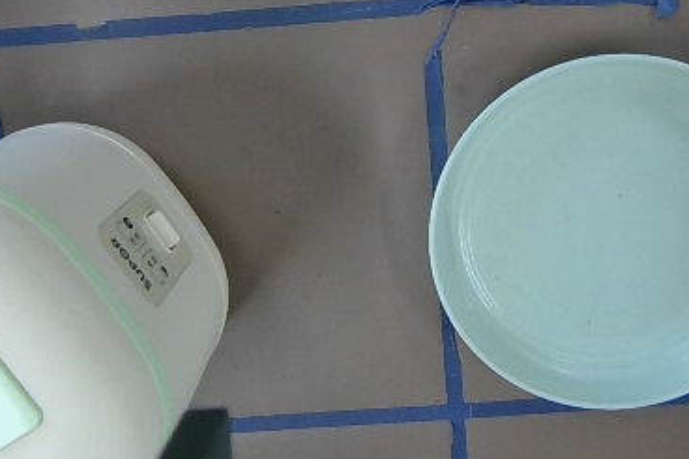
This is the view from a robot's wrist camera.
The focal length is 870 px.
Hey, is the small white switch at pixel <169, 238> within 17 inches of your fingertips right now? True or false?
True.
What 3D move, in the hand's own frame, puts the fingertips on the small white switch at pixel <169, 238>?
Left by 5.3 inches / down by 1.1 inches / forward by 9.9 inches.
